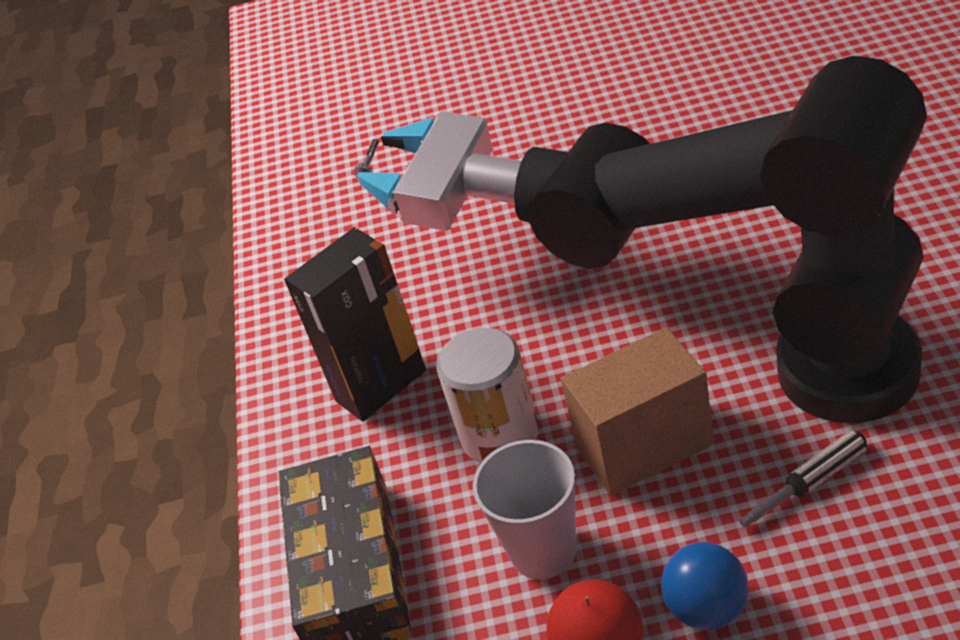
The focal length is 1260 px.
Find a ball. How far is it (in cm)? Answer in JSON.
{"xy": [705, 586], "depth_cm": 94.2}
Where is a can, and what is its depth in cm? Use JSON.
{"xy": [487, 391], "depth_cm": 107.0}
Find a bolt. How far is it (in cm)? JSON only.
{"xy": [367, 159], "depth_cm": 127.0}
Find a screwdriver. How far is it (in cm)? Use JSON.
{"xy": [812, 473], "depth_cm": 104.5}
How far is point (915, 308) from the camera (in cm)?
117.6
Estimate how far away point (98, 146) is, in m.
3.334
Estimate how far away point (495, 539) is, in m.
1.085
